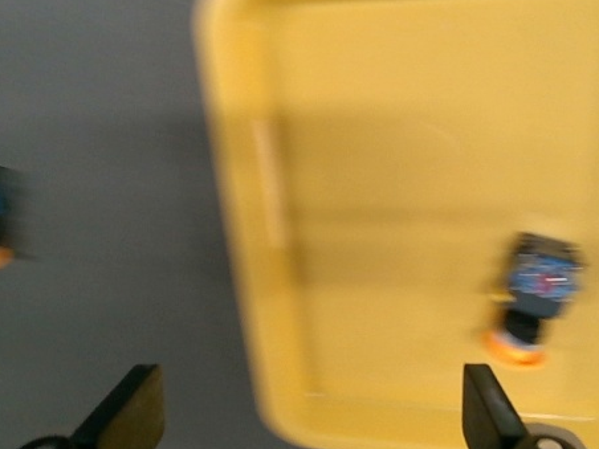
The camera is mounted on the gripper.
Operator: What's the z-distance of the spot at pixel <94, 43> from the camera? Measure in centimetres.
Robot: Estimated at 33.3 centimeters.
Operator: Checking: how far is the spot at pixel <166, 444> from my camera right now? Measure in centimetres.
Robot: 48.3 centimeters from the camera.
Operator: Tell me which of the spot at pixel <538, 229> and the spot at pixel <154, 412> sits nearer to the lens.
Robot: It looks like the spot at pixel <154, 412> is nearer.
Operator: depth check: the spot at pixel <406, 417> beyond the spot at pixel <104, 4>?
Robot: Yes.
